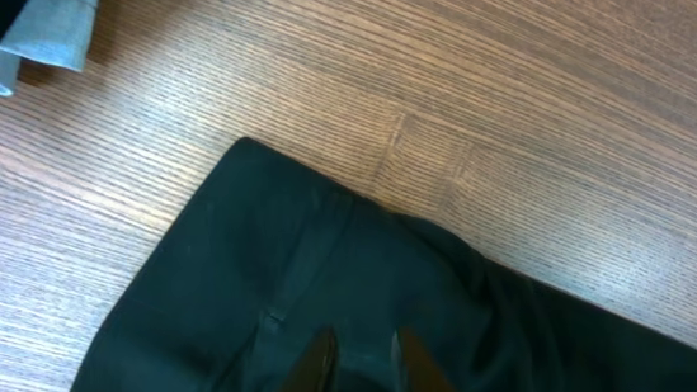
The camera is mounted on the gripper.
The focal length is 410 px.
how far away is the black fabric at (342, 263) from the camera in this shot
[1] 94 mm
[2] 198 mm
2
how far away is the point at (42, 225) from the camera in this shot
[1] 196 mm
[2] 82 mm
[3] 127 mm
1
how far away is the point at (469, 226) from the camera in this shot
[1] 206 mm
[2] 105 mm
1
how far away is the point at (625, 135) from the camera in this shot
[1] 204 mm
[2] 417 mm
1
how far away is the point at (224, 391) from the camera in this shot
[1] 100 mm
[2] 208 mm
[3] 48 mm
2
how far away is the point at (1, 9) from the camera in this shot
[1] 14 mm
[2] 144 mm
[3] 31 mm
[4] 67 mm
2
